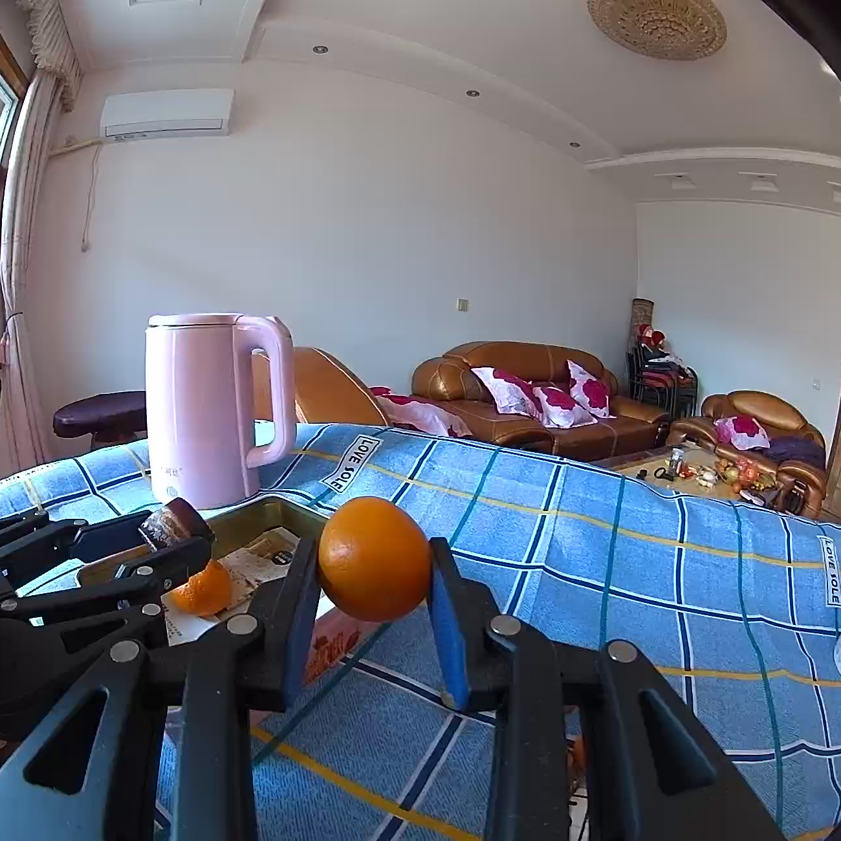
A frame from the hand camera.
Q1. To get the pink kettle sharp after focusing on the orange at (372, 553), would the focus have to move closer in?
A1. no

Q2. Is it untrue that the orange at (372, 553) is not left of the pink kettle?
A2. no

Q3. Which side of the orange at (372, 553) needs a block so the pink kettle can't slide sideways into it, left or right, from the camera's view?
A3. left

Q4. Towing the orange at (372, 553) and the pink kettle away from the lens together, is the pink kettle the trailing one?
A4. no

